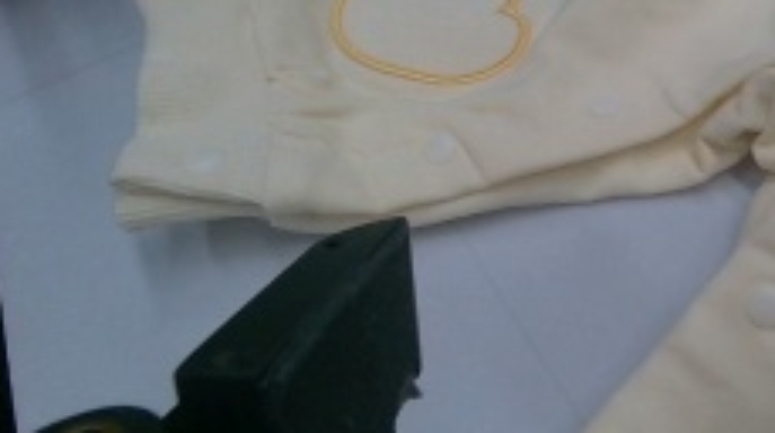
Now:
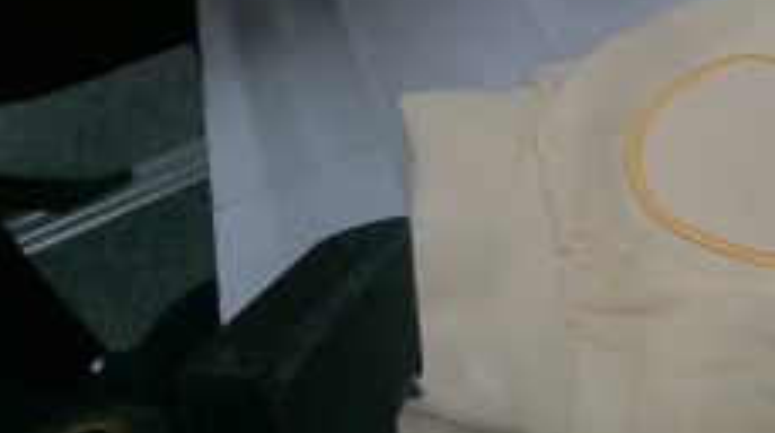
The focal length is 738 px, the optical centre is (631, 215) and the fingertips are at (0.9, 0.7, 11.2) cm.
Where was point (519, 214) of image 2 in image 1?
[233, 56]
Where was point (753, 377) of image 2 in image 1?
[417, 149]
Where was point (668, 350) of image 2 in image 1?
[353, 138]
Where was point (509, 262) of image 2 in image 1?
[223, 88]
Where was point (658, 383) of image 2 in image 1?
[343, 160]
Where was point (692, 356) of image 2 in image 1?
[372, 141]
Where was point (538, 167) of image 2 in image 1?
[251, 24]
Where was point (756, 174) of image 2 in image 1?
[434, 22]
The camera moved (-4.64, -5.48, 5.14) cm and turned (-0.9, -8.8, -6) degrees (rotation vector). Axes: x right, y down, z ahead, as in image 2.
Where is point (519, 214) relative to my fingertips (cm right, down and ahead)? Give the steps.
Match in image 1: (233, 56)
Lens distortion: small
Corrected for the turn = (233, 56) rotated by (0.9, 8.8, 6) degrees = (385, 22)
Disparity in y = 22 - 214 = -192 px
Pixels from centre = 22 - 215 = -193 px
Depth = (focal length × move down - pixels from centre × move ahead) / disparity = (738 × (-5.48) - (-193) × 5.14) / (-192) = (-4044.24 - (-992.02)) / (-192) = -3052.22 / (-192) = 15.9 cm
Right of the camera = (x - centre x) × depth / focal length = (519 - 631) × 15.9 / 738 = -2.4 cm
Down from the camera = (y - centre y) × depth / focal length = (214 - 215) × 15.9 / 738 = 0.0 cm
Offset = (right, down, depth) - fingertips = (-2.4, 0.0, 15.9) - (0.9, 0.7, 11.2) = (-3.3, -0.7, 4.7) cm
Between the fingers? no
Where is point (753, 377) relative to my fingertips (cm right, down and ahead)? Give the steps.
Match in image 1: (417, 149)
Lens distortion: small
Corrected for the turn = (417, 149) rotated by (0.9, 8.8, 6) degrees = (543, 124)
Disparity in y = 124 - 377 = -253 px
Pixels from centre = 124 - 215 = -91 px
Depth = (focal length × move down - pixels from centre × move ahead) / disparity = (738 × (-5.48) - (-91) × 5.14) / (-253) = (-4044.24 - (-467.74)) / (-253) = -3576.5 / (-253) = 14.1 cm
Right of the camera = (x - centre x) × depth / focal length = (753 - 631) × 14.1 / 738 = 2.3 cm
Down from the camera = (y - centre y) × depth / focal length = (377 - 215) × 14.1 / 738 = 3.1 cm
Offset = (right, down, depth) - fingertips = (2.3, 3.1, 14.1) - (0.9, 0.7, 11.2) = (1.4, 2.4, 2.9) cm
Between the fingers? no
